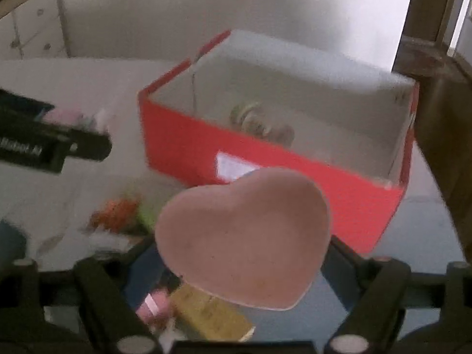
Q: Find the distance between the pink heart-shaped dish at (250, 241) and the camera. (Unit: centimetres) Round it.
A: I'd estimate 13cm.
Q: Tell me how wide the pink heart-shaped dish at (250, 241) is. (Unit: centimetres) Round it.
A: Roughly 6cm.
